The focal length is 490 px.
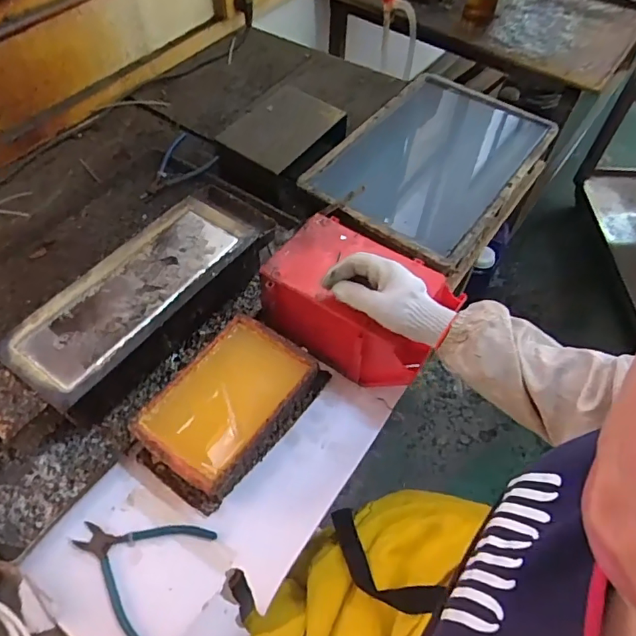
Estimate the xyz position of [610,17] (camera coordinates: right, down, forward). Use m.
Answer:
(0.748, -0.769, 1.262)

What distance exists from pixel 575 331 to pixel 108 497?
1668mm

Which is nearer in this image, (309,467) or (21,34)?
(309,467)

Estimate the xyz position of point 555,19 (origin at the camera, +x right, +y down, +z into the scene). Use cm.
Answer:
(60.7, -76.0, 125.6)

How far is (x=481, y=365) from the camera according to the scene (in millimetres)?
500

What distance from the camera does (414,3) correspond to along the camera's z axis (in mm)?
1227

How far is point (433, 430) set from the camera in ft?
4.769

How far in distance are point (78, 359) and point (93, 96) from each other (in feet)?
2.231

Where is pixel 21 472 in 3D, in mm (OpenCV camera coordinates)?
(-354, 185, 588)

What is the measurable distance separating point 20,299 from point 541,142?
88.6 centimetres

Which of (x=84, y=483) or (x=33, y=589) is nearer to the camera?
(x=33, y=589)

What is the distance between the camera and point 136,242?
2.288 feet

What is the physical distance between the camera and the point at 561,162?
174.6 cm

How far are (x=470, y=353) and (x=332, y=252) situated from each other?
0.755 feet

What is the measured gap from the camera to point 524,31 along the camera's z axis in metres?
1.227

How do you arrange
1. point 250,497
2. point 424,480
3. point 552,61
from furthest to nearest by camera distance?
point 424,480
point 552,61
point 250,497

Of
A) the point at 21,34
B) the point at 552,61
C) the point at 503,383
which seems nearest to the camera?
the point at 503,383

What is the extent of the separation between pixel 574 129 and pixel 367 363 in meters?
1.540

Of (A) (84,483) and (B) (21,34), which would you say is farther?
(B) (21,34)

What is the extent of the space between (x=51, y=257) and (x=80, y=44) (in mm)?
466

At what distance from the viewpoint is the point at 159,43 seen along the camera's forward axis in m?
1.089

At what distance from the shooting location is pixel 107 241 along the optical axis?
795mm

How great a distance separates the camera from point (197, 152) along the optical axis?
0.985 meters
